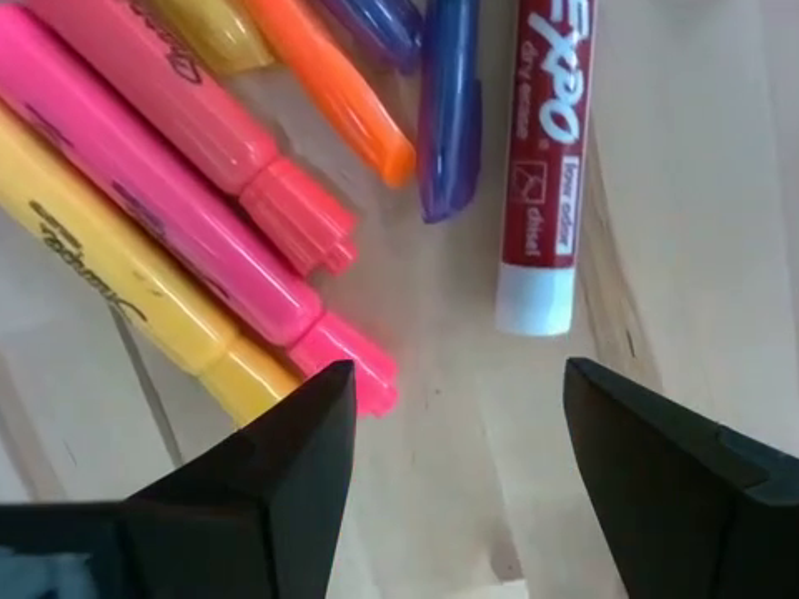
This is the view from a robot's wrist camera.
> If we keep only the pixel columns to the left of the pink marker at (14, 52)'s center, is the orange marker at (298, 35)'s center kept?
no
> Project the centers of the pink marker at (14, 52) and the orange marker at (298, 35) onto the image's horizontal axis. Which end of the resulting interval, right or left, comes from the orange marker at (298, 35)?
right
